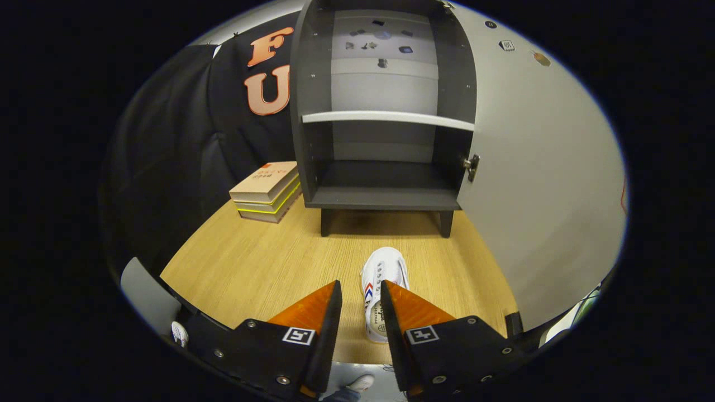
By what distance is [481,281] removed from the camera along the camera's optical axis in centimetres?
28.3

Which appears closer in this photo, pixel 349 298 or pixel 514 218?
pixel 514 218

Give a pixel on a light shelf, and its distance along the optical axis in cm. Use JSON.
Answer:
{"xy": [385, 118], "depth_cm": 27.5}

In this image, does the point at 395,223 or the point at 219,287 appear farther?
the point at 395,223

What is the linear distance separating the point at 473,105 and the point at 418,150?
28.3 cm

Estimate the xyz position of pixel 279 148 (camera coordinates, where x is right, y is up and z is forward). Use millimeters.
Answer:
(-398, 329, 766)

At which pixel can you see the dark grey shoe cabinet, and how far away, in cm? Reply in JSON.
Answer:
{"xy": [385, 195], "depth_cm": 38.4}

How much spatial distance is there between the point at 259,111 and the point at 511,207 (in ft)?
3.21

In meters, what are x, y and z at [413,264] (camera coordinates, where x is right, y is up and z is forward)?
(0.104, -0.132, 0.346)

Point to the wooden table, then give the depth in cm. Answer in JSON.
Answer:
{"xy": [251, 268], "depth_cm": 34.0}

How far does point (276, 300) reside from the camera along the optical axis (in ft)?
0.90

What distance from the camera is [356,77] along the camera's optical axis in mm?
422

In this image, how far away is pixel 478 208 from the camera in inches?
10.78

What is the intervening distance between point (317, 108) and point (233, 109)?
0.70 m

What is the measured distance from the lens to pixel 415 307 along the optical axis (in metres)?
0.10

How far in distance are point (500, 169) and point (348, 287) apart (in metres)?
0.34

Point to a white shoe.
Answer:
[377, 273]

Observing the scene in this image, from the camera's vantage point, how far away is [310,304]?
0.342 feet

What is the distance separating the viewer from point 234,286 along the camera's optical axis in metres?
0.29

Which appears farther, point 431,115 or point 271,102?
point 271,102

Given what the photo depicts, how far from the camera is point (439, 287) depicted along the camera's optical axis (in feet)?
0.94
